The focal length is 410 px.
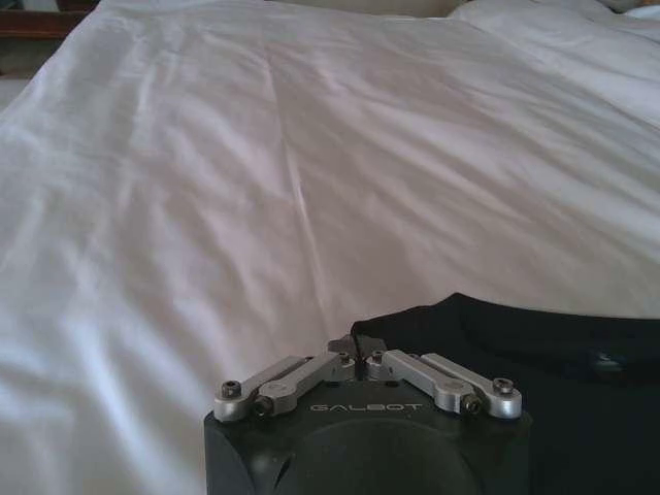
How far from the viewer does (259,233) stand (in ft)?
1.376

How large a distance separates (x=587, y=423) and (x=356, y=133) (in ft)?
1.511

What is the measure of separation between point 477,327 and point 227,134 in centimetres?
41.0

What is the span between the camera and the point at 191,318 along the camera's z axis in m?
0.337

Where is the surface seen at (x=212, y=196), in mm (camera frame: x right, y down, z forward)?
(-134, -65, 464)

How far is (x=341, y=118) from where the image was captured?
63.9 centimetres

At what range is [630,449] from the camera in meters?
0.278

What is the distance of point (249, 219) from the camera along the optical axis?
1.430ft

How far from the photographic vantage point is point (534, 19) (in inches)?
42.47

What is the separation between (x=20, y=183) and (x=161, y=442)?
1.218ft

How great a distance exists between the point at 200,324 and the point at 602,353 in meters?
0.331

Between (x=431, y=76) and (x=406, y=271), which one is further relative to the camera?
(x=431, y=76)

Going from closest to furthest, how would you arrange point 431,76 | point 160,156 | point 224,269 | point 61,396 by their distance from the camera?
1. point 61,396
2. point 224,269
3. point 160,156
4. point 431,76

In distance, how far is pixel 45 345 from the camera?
0.304 m

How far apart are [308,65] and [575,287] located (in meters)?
0.618

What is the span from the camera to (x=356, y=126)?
0.624 metres

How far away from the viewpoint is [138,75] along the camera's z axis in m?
0.707

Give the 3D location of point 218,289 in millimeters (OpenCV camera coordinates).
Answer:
(-100, 32, 361)

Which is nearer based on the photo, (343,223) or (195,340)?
(195,340)

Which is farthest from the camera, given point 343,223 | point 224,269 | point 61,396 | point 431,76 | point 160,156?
point 431,76

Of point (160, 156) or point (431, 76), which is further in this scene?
point (431, 76)

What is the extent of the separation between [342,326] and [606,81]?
2.812 ft

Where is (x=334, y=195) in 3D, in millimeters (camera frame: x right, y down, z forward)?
(4, -68, 479)
